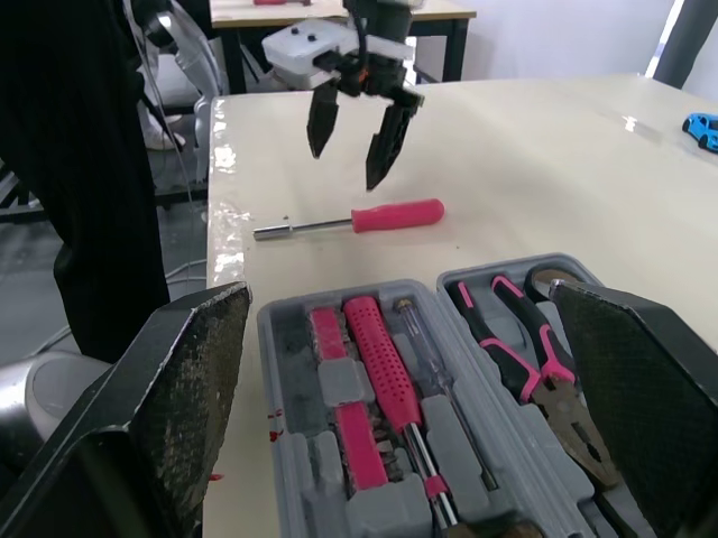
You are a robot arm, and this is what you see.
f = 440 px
> Could you check which is nearer to the camera, pixel x=283, y=80 or pixel x=494, y=373?
Pixel x=494, y=373.
> Tell me if pixel x=321, y=200 is beyond 90 centimetres from the camera. Reply YES or NO.
NO.
> Give me the range from the camera to pixel x=660, y=159.
52.9 centimetres.
